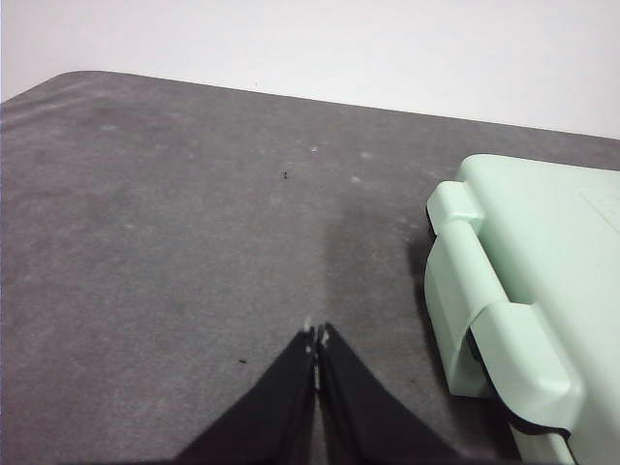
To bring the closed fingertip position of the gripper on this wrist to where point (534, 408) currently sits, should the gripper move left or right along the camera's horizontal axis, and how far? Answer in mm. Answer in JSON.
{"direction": "right", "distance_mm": 83}

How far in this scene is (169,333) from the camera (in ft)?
0.866

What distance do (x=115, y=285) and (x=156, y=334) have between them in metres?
0.055

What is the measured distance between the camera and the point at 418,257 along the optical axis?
365mm

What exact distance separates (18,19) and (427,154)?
0.609m

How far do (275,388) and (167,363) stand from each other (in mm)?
183

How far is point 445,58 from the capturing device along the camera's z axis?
2.145 ft

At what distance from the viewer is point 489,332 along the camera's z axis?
0.197 metres

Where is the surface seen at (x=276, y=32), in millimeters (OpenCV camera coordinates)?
(-59, -290, 638)

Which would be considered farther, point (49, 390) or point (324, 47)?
point (324, 47)

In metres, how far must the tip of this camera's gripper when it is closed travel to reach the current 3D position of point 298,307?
0.176

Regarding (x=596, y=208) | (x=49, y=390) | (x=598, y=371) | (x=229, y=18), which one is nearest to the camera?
(x=598, y=371)

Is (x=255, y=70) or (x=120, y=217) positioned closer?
(x=120, y=217)

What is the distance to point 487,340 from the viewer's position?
19.7cm

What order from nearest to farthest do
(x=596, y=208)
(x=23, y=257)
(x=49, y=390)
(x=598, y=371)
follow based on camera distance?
(x=598, y=371) < (x=49, y=390) < (x=596, y=208) < (x=23, y=257)

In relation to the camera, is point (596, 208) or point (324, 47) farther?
point (324, 47)

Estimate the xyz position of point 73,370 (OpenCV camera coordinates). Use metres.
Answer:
(-0.130, 0.073, 0.235)

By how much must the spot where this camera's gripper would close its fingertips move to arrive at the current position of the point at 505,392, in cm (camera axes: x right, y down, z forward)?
(7.5, 3.5, 5.6)

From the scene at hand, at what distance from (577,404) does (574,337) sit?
27mm

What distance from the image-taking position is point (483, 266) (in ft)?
0.765

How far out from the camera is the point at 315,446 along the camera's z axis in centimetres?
21.9

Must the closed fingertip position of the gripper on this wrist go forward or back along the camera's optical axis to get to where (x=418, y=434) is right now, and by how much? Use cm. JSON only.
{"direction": "back", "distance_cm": 5.2}

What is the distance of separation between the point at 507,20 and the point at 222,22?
40.3cm

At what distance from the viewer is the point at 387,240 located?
0.380 m

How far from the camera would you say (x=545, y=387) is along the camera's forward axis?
0.167 meters

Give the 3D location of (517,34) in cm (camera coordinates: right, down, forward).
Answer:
(28.6, -28.4, 63.2)

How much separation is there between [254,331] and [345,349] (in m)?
0.183
